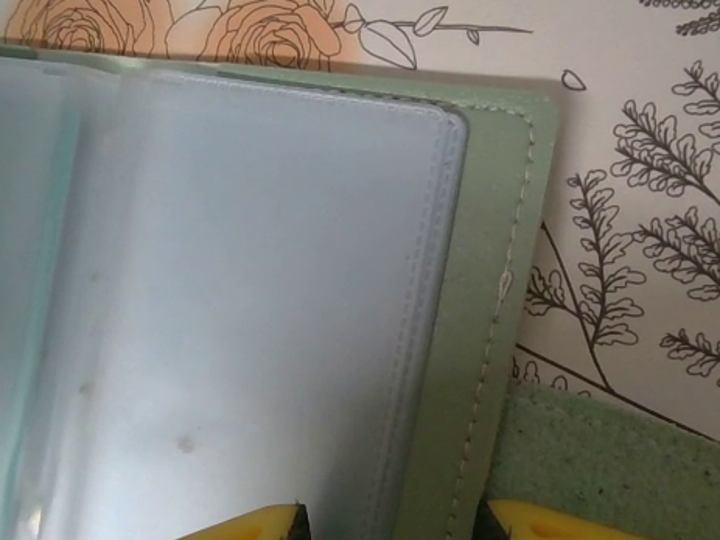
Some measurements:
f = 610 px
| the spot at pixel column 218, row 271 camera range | 10.3 cm |
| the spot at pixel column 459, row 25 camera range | 9.9 cm |
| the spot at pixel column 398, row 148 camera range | 9.6 cm |
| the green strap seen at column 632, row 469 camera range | 8.5 cm |
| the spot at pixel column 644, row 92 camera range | 8.9 cm |
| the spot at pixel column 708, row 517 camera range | 8.1 cm |
